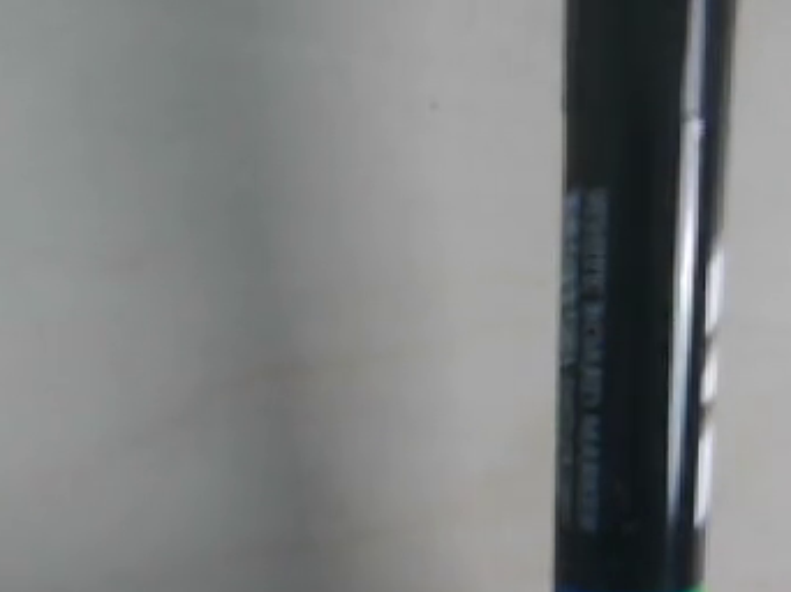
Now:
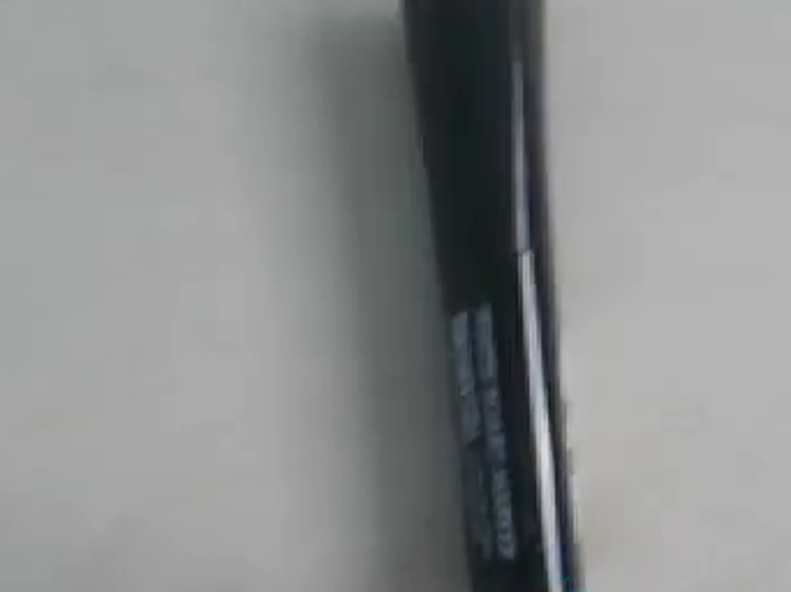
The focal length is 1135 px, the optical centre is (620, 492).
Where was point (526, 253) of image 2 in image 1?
[694, 120]
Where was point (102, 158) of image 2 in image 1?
out of view
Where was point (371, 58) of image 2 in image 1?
out of view
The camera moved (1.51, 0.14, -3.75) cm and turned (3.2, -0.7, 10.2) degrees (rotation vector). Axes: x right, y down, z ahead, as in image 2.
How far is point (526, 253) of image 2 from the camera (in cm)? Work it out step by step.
Match in image 1: (694, 120)
Lens distortion: small
Corrected for the turn = (694, 120) rotated by (-3.2, 0.7, -10.2) degrees = (646, 180)
Disparity in x = 646 - 526 = 120 px
Pixels from centre = 646 - 620 = 26 px
Depth = (focal length · move right - pixels from centre · move ahead) / disparity = (1135 · 1.51 - 26 · (-3.75)) / 120 = (1713.85 - (-97.5)) / 120 = 1811.35 / 120 = 15.1 cm
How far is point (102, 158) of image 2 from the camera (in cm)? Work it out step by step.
Match in image 1: out of view, so can't triangulate
Estimated depth ≈ 14.7 cm
